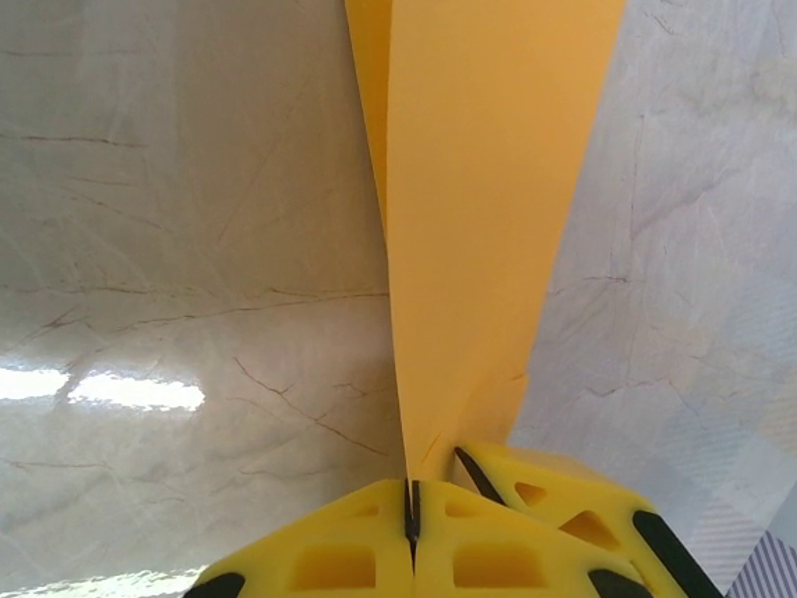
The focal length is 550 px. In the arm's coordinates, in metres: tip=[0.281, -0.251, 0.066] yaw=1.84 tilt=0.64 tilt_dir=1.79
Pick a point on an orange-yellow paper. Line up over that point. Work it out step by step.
Orange-yellow paper: at (480, 63)
Going straight down, the gripper lands at: (286, 378)
Offset right in the picture: about 0.054 m
Offset up in the picture: about 0.065 m
Picture right, in the arm's axes = (cos(yaw), sin(yaw)) = (cos(1.84), sin(1.84)) = (-0.266, 0.964)
Picture up, in the arm's axes = (-sin(yaw), cos(yaw)) = (-0.964, -0.266)
Move = offset right * picture right + offset up * picture up = 0.054 * (-0.266, 0.964) + 0.065 * (-0.964, -0.266) = (-0.077, 0.035) m
New position = tip + move = (0.281, -0.251) + (-0.077, 0.035) = (0.204, -0.216) m
Length of the move = sqrt((-0.077)^2 + 0.035^2) = 0.085 m
Already lined up (within 0.02 m)? 0.085 >= 0.02, so no
